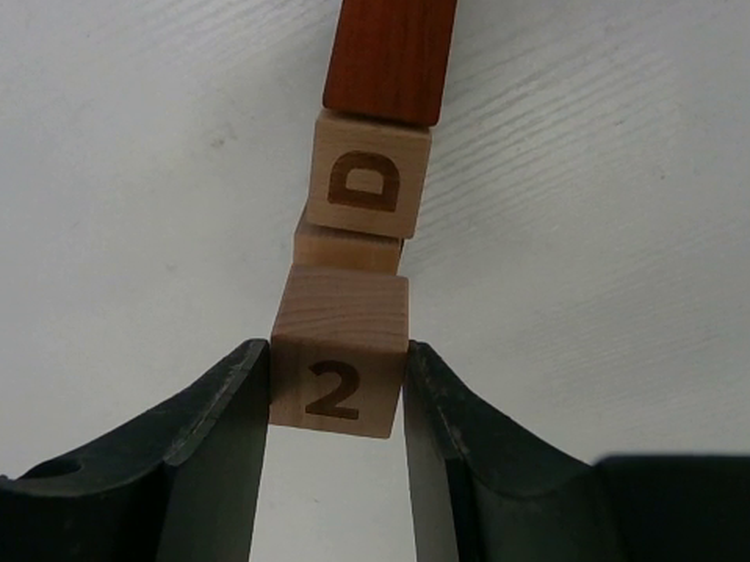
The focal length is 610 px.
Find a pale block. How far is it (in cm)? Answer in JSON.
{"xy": [340, 331], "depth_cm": 14.0}
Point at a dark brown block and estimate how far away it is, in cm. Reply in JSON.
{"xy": [395, 18], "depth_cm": 15.6}
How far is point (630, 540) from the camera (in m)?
0.034
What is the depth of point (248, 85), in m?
0.207
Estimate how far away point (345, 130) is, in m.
0.153
